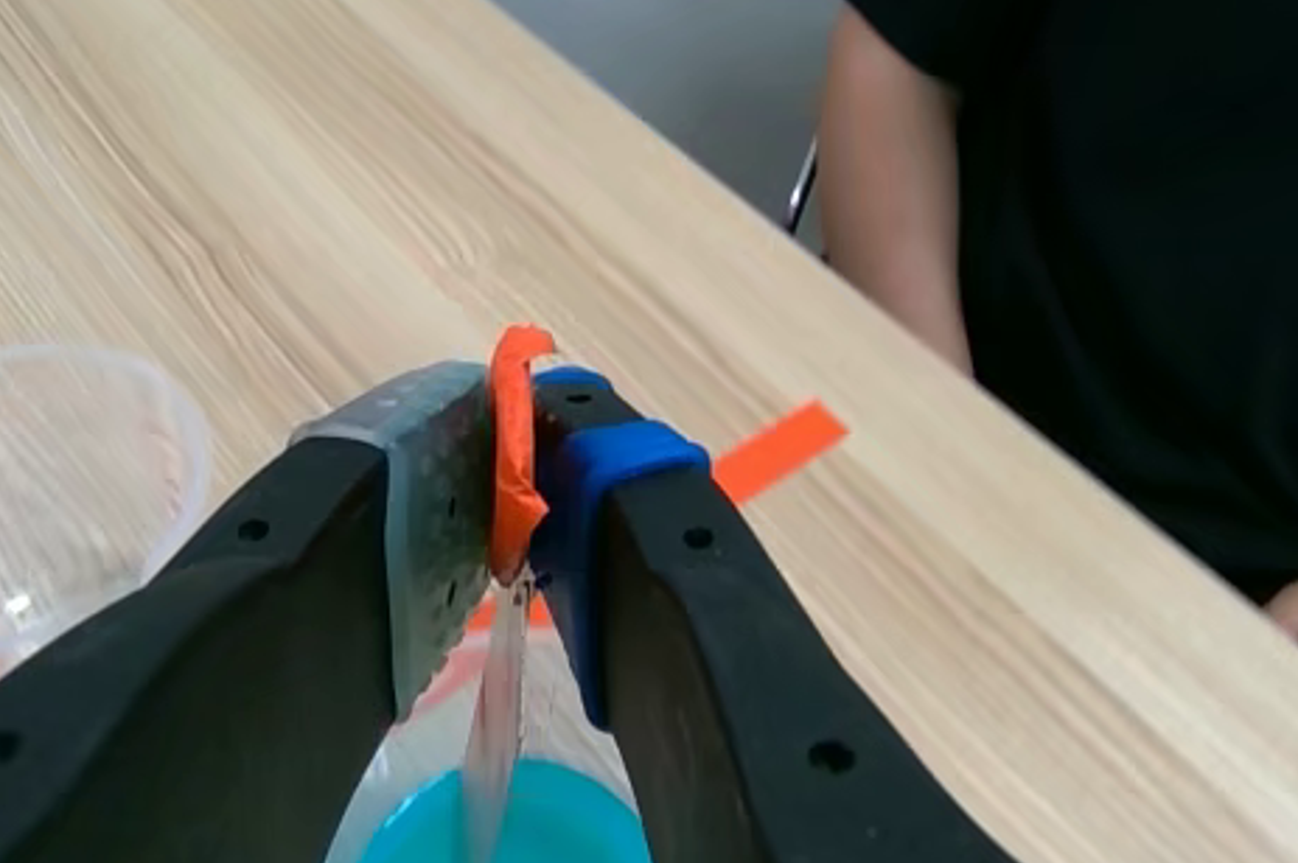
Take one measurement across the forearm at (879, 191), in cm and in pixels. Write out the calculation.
True size ≈ 8.1 cm
Opposite edges: (819, 195), (956, 187)
Size in the image = √((956 - 819)² + (195 - 187)²) = 137 px
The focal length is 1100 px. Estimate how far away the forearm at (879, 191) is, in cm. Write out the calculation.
Distance from the camera = focal length × true size / size in the image = 1100 × 8.1 / 137 = 65.0 cm
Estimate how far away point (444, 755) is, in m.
0.32
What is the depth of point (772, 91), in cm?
91.9
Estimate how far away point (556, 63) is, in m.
0.58
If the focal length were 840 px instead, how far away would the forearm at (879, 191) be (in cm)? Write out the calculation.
Distance from the camera = focal length × true size / size in the image = 840 × 8.1 / 137 = 49.7 cm
